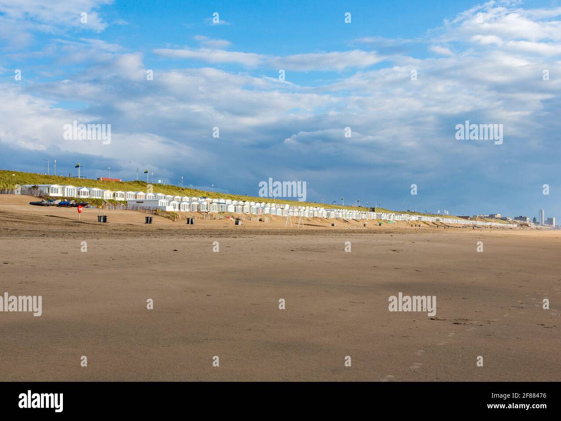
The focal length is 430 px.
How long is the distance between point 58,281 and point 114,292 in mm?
2147

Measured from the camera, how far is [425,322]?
24.8ft

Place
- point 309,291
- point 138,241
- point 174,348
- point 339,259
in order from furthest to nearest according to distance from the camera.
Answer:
point 138,241 > point 339,259 > point 309,291 > point 174,348

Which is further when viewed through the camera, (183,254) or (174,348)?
(183,254)

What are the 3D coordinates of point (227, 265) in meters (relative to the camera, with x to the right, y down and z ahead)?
(-1.87, 1.93, 15.02)

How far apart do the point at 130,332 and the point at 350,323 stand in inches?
141

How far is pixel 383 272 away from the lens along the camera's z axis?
14421 mm

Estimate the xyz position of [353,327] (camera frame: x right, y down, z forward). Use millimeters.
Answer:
(1208, 1928, 7014)

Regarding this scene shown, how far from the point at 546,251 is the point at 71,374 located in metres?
28.9

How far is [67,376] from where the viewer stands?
4.66 meters

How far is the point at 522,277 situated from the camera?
13760mm

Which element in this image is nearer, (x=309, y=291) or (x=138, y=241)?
(x=309, y=291)

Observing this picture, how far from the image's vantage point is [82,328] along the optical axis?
651cm

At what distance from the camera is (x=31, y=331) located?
6318mm

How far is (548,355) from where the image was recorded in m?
5.60

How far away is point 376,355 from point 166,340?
9.55ft

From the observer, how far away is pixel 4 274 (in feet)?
37.7

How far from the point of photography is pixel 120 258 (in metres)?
16.0

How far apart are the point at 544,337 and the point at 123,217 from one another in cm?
5377

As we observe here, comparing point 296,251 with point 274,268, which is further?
point 296,251

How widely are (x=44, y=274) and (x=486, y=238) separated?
43.3 meters

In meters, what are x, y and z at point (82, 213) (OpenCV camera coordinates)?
(-25.09, 0.37, 54.27)

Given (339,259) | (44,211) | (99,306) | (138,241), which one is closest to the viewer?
(99,306)
